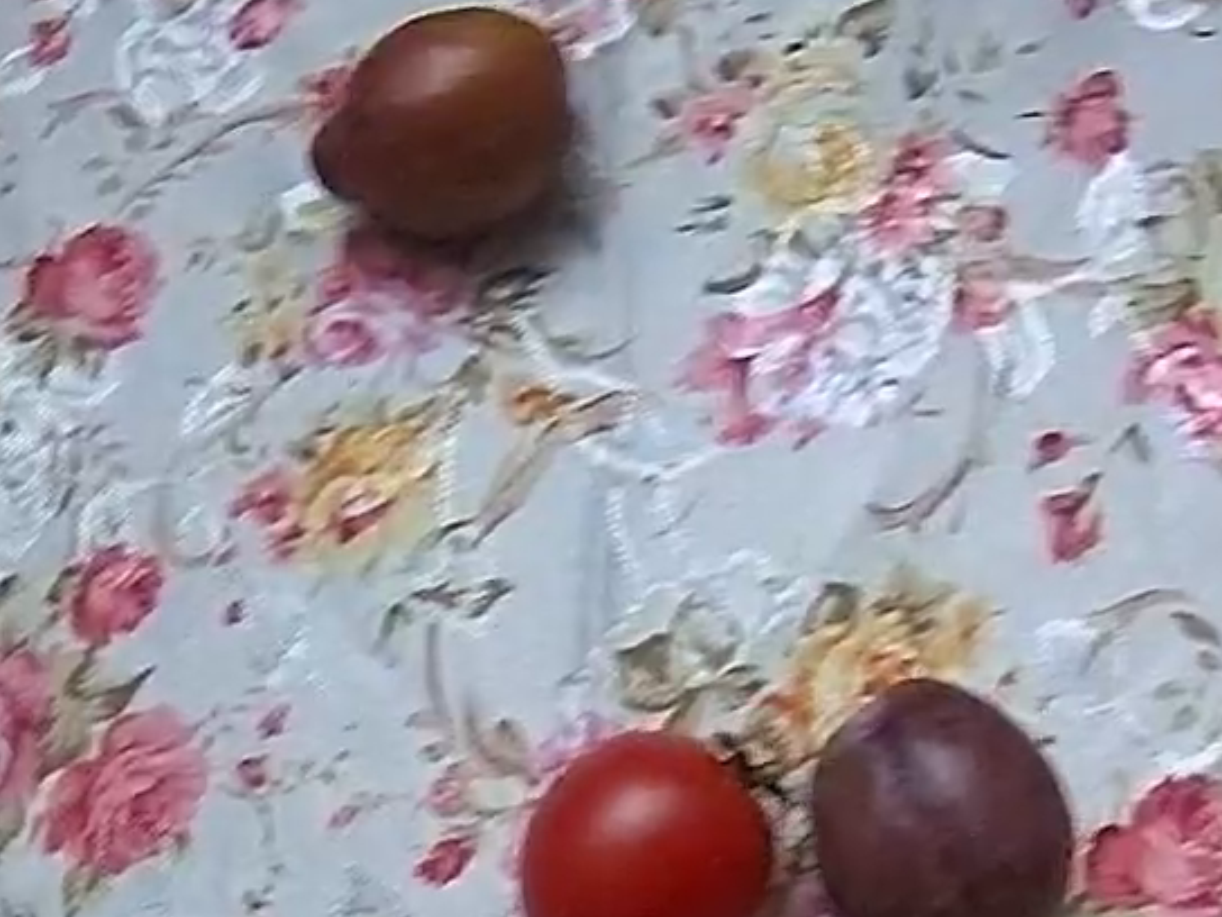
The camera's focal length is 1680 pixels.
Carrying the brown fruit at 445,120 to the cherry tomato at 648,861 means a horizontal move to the right in the frame.
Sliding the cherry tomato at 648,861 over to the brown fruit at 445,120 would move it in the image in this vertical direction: up.
